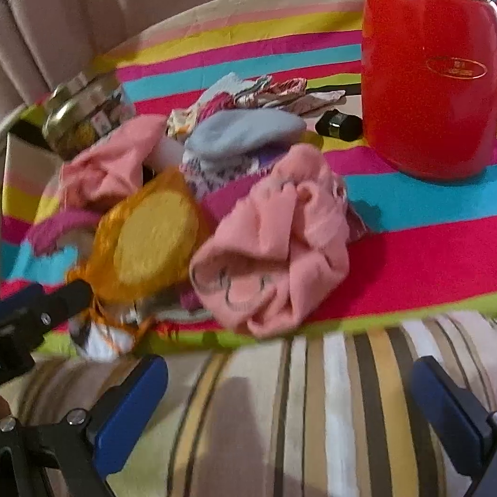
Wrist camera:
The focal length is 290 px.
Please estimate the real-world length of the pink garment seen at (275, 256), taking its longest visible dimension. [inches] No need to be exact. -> about 5 inches
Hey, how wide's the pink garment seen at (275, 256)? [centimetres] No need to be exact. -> about 8 centimetres
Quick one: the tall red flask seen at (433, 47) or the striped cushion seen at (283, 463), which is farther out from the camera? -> the tall red flask
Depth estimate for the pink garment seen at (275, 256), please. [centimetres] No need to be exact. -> about 16 centimetres
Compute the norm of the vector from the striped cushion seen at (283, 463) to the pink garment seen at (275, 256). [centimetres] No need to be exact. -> about 10 centimetres
